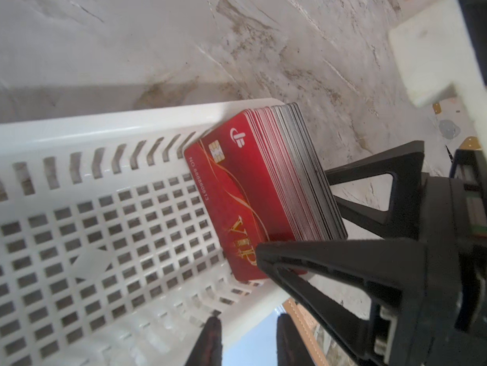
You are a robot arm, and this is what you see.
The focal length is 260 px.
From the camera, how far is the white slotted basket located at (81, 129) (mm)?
101 mm
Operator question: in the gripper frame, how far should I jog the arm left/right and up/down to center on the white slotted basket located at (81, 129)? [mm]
64 mm to the left / 58 mm up
